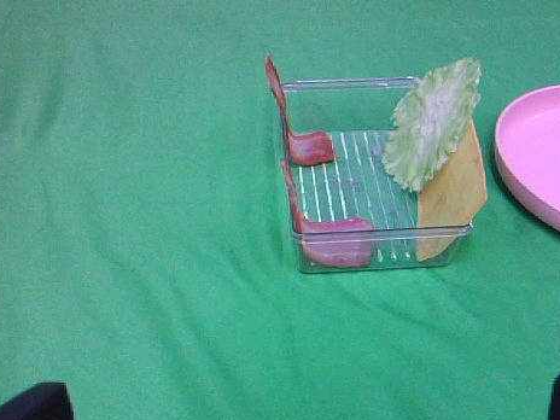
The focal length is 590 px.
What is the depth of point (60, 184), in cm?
51.1
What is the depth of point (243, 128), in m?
0.569
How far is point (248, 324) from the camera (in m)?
0.427
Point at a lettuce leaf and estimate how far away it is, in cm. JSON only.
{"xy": [431, 115], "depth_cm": 50.9}
